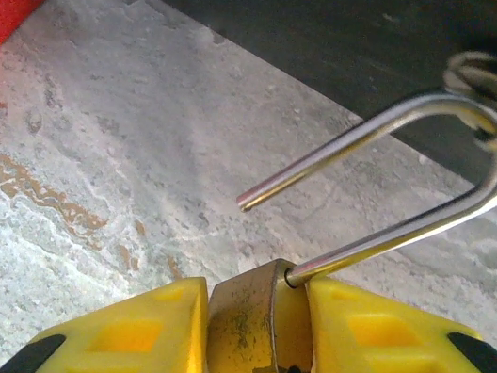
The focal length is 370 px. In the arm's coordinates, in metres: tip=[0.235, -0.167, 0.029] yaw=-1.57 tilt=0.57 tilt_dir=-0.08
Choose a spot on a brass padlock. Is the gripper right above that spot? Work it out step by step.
Brass padlock: at (260, 328)
Going straight down, the gripper lands at: (248, 296)
Gap right in the image ≈ 0.001 m
Gap up in the image ≈ -0.002 m
Image right, in the arm's axes = (cos(yaw), sin(yaw)) = (cos(-1.57), sin(-1.57)) = (0.001, -1.000)
Image up, in the arm's axes = (-sin(yaw), cos(yaw)) = (1.000, 0.001)
Move = gap right × image right + gap up × image up = 0.001 × (0.001, -1.000) + (-0.002) × (1.000, 0.001) = (-0.002, -0.001) m
New position = tip + move = (0.235, -0.167) + (-0.002, -0.001) = (0.233, -0.168) m
Distance to move = √((-0.002)² + (-0.001)²) = 0.002 m
Lined up (within 0.02 m)? 0.002 < 0.02, so yes
